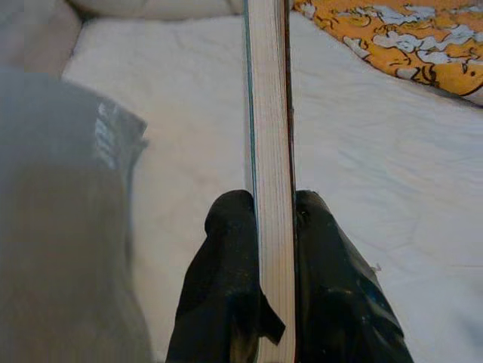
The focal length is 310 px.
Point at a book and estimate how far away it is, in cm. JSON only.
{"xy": [266, 15], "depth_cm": 9.6}
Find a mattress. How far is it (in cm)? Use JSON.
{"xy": [388, 147], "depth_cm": 50.4}
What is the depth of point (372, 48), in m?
0.81
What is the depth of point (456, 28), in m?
0.99
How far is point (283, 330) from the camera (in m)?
0.07
